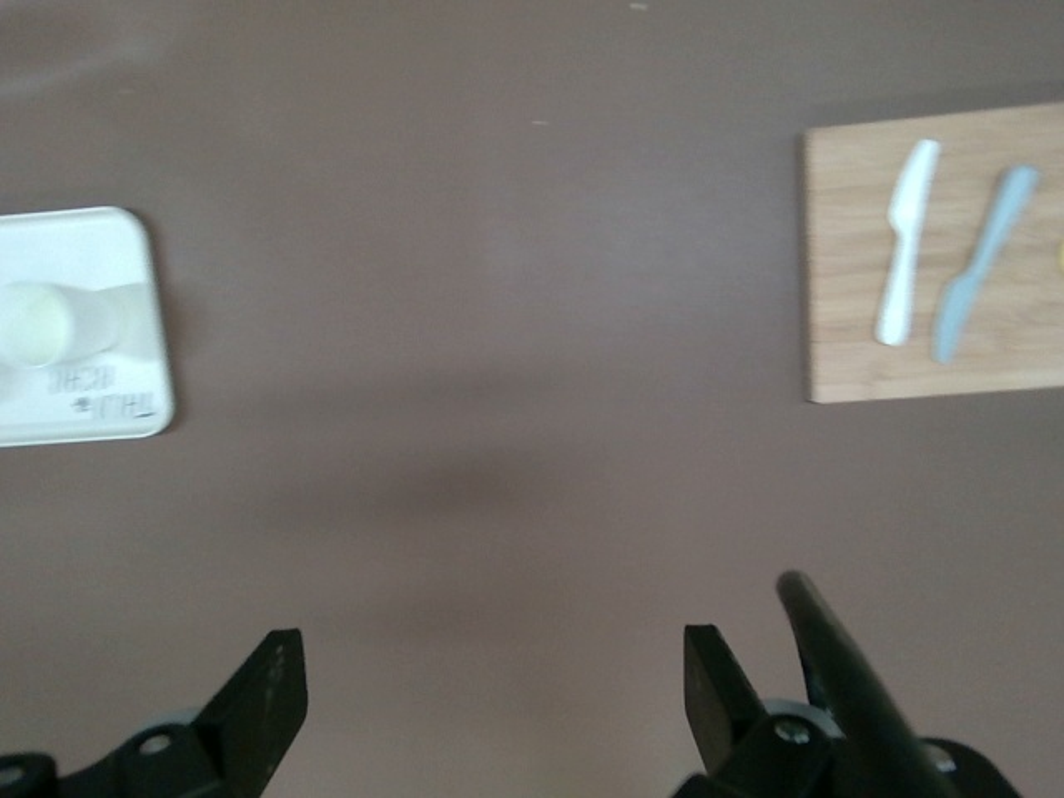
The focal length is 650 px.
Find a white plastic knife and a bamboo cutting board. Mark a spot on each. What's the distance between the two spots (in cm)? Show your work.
White plastic knife: pixel (906, 208), depth: about 54.2 cm
Bamboo cutting board: pixel (1009, 349), depth: about 56.2 cm
Offset in the image plane: about 15.7 cm
Depth offset = 56.2 - 54.2 = 2.0 cm
Distance = sqrt(offset in the image plane^2 + depth offset^2) = sqrt(15.7^2 + 2.0^2) = 15.8 cm
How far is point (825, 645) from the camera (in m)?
0.13
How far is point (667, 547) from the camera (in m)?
0.62
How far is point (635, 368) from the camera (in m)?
0.59
